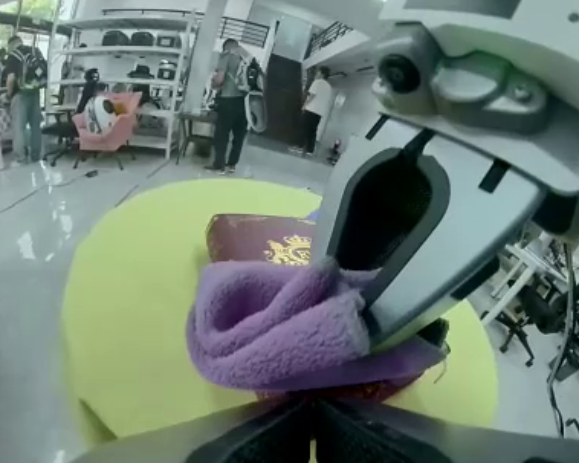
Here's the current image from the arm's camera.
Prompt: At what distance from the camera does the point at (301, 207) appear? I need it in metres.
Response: Depth: 0.498m.

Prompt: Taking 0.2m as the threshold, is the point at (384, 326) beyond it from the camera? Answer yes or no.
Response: No

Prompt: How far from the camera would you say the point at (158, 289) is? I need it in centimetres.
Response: Close to 19.7cm.

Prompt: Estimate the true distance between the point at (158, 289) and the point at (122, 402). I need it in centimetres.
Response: roughly 10.8cm

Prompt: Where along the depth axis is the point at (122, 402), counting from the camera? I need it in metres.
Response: Estimated at 0.102m.

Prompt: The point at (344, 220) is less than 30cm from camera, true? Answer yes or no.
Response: Yes

